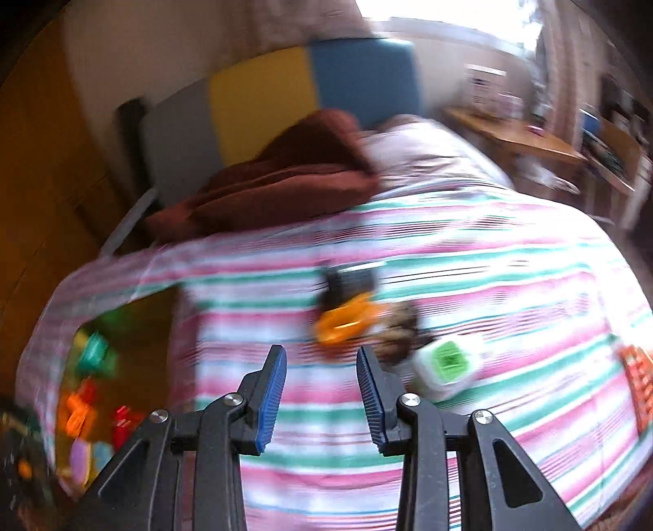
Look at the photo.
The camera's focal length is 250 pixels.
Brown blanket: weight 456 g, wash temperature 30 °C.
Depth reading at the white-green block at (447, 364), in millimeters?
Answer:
185 millimeters
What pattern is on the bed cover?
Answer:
Multicoloured stripes
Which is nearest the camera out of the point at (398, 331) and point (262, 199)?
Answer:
The point at (398, 331)
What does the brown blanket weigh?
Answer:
456 g
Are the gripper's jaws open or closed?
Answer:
Open
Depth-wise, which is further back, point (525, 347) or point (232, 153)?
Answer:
Point (232, 153)
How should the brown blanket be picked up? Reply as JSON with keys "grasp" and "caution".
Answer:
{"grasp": "pinch a raised fold and lift slowly", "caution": "avoid snagging the bedding underneath"}
